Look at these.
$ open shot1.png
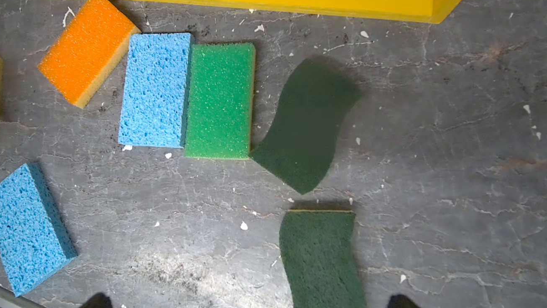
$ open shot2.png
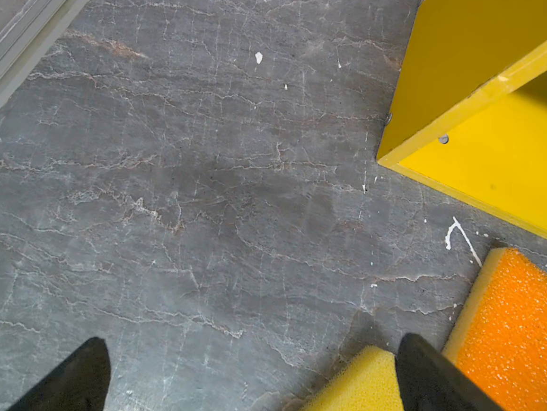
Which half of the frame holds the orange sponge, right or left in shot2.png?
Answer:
right
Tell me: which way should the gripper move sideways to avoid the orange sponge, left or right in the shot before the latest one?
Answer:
right
